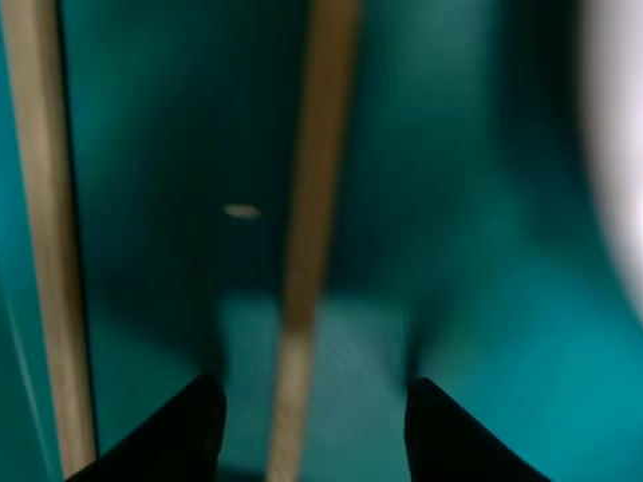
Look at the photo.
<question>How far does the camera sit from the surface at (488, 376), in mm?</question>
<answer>99 mm</answer>
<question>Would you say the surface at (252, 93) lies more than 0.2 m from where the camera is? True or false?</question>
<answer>False</answer>
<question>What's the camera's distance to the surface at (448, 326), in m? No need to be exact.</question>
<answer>0.09 m</answer>
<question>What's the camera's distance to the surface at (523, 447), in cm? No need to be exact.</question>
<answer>11 cm</answer>
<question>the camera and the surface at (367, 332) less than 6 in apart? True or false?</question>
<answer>True</answer>
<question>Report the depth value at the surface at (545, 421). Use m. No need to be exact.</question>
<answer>0.10 m</answer>
